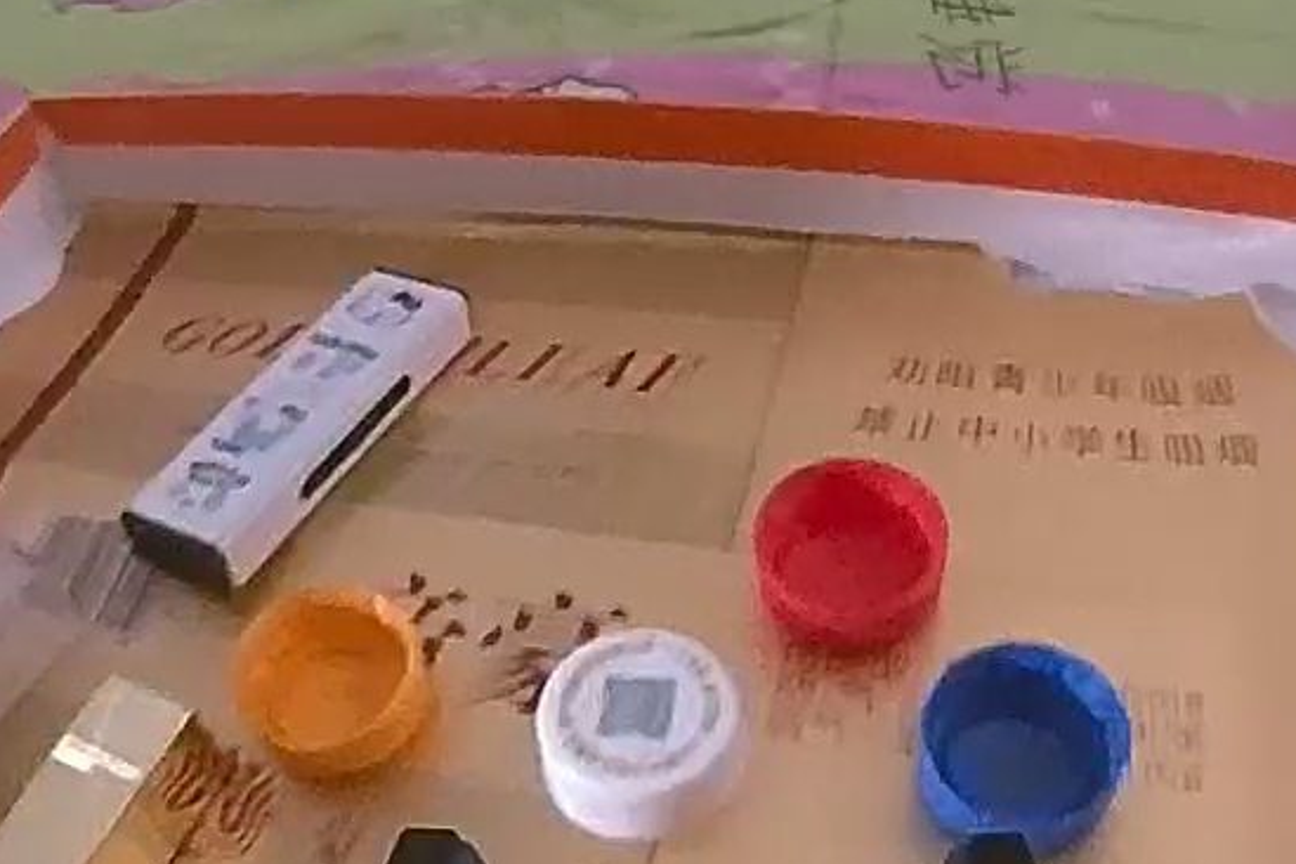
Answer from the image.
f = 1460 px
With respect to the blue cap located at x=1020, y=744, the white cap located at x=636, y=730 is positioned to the left in the frame.
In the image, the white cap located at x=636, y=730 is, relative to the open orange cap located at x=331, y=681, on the right.
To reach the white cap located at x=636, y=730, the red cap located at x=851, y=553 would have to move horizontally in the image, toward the left.
